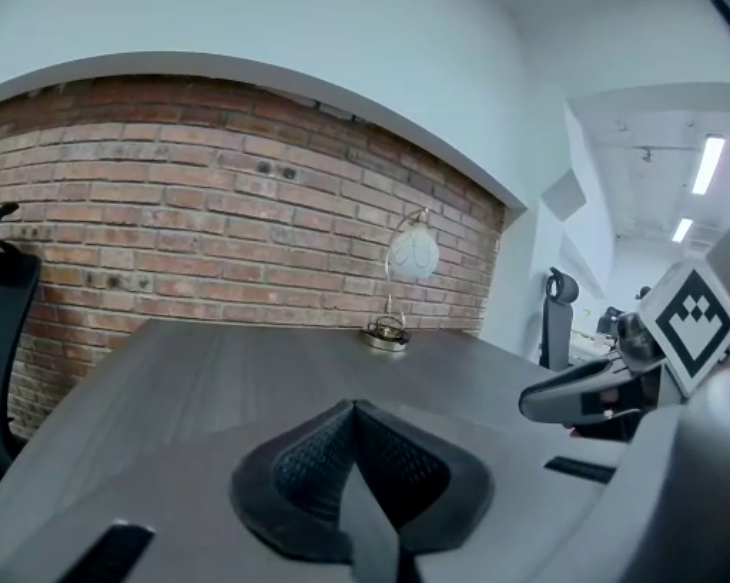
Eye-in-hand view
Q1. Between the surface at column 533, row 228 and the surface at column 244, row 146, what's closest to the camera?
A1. the surface at column 244, row 146

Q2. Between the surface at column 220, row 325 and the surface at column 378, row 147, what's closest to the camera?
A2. the surface at column 220, row 325

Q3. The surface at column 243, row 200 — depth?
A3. 49.6 centimeters

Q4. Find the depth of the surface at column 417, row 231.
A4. 54.2 centimeters

